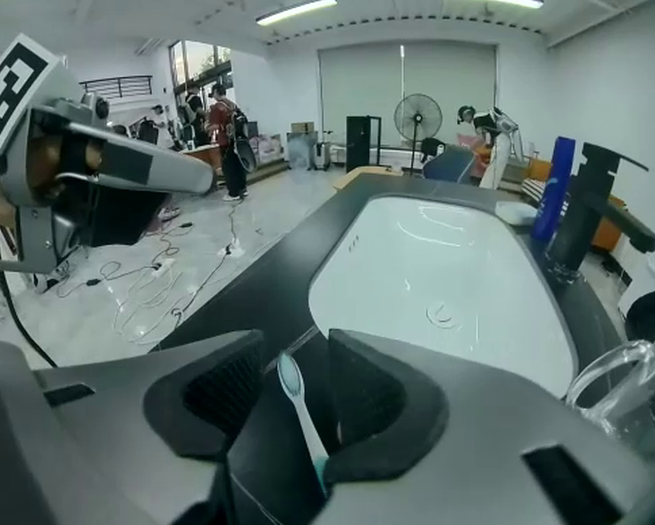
| pixel (343, 60) depth (from camera) | 2.9 m |
| camera range to pixel (401, 119) | 3.2 m |
| sensor-to-pixel (385, 164) distance | 3.6 m |
| further back: pixel (347, 163) or pixel (173, 165) | Pixel (347, 163) |
| 3D dist pixel (173, 165) to pixel (401, 119) | 4.3 m |
| pixel (284, 156) depth value | 4.4 m |
